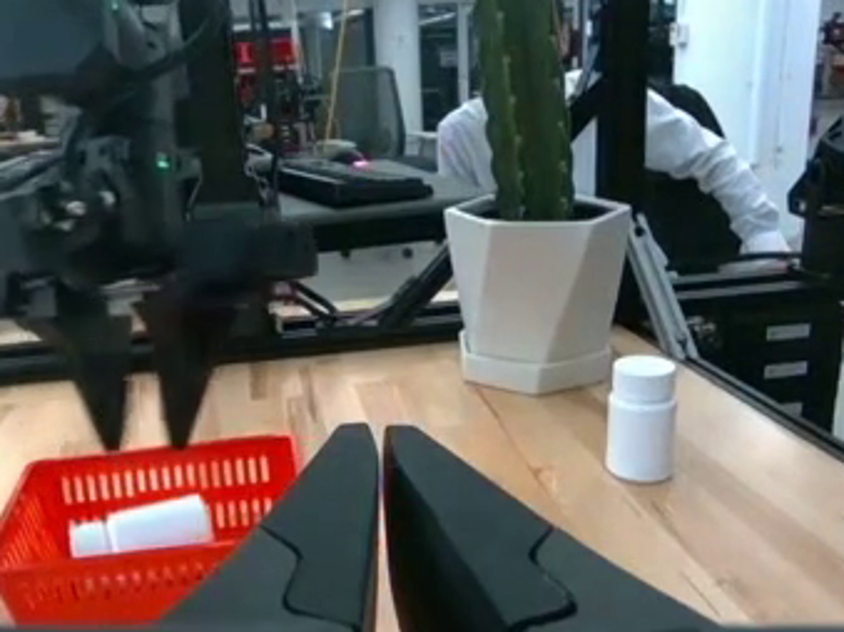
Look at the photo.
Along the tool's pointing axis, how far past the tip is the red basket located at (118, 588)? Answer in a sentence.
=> The fingertips would come level with the red basket located at (118, 588) after a forward move of 19.7cm.
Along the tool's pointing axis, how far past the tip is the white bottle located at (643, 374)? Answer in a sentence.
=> The fingertips would come level with the white bottle located at (643, 374) after a forward move of 34.3cm.
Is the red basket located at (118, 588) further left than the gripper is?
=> yes
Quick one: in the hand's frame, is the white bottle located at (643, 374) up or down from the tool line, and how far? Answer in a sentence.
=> The gripper's vertical error to the white bottle located at (643, 374), expressed in its own frame, is 13.9cm down.
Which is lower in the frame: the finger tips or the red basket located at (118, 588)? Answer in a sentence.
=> In the frame, the red basket located at (118, 588) appears lower than the finger tips.
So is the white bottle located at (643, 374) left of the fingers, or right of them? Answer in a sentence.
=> In this image, the white bottle located at (643, 374) sits on the gripper's right.
